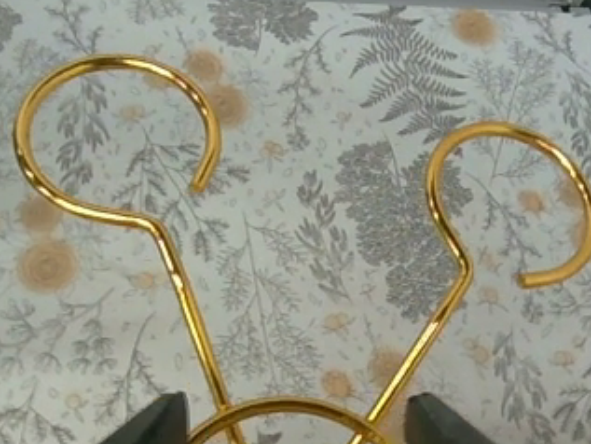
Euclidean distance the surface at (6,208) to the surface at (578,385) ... 0.416 meters
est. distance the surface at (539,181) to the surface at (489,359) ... 0.161 meters
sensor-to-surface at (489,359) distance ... 0.500 meters
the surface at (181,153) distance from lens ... 0.547 meters
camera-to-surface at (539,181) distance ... 0.581 meters
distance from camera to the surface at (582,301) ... 0.534 meters
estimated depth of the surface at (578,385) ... 0.500 meters
